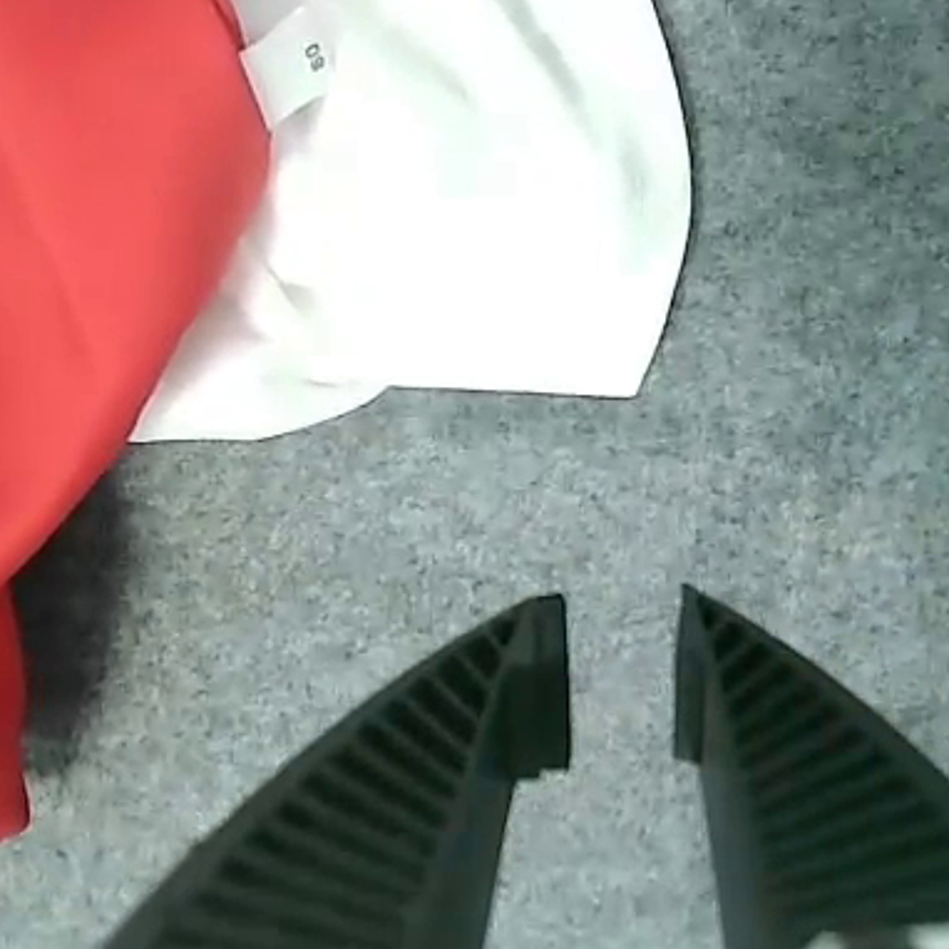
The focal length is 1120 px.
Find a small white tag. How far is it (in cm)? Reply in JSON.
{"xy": [291, 60], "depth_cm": 18.5}
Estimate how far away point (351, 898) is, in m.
0.085
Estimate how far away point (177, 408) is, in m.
0.209
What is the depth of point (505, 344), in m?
0.216
